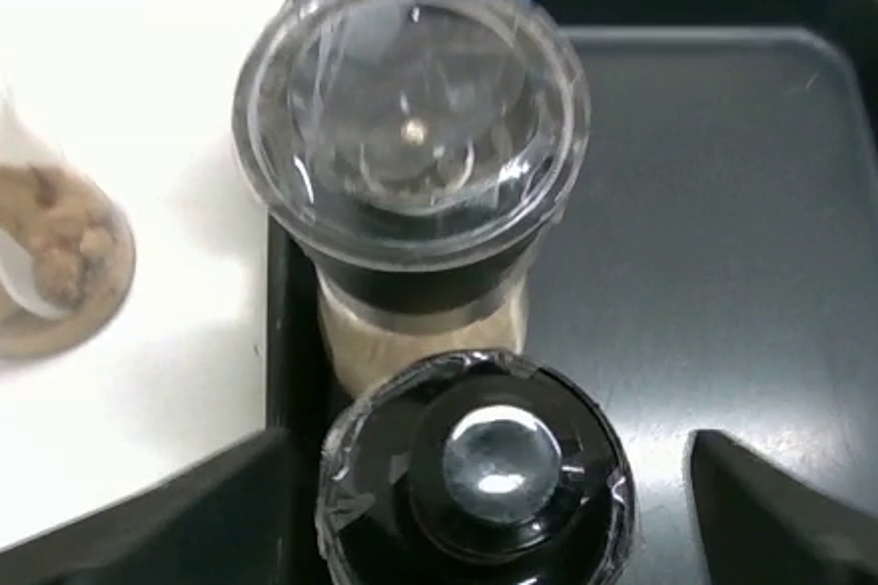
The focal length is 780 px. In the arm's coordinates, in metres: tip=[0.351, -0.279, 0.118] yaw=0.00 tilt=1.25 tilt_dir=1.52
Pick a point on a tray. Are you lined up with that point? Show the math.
Tray: at (763, 270)
Where the gripper would land if it went straight down: (487, 448)
Gap right in the picture ≈ 0.110 m
Gap up in the picture ≈ 0.094 m
Picture right, in the arm's axes = (cos(yaw), sin(yaw)) = (cos(0.00), sin(0.00)) = (1.000, 0.000)
Picture up, in the arm's axes = (-sin(yaw), cos(yaw)) = (0.000, 1.000)
Move = gap right * picture right + gap up * picture up = 0.110 * (1.000, 0.000) + 0.094 * (0.000, 1.000) = (0.110, 0.094) m
Goal = tip + move = (0.351, -0.279) + (0.110, 0.094) = (0.461, -0.185) m
Length of the move = sqrt(0.110^2 + 0.094^2) = 0.145 m
Lined up (within 0.02 m)? 0.145 >= 0.02, so no
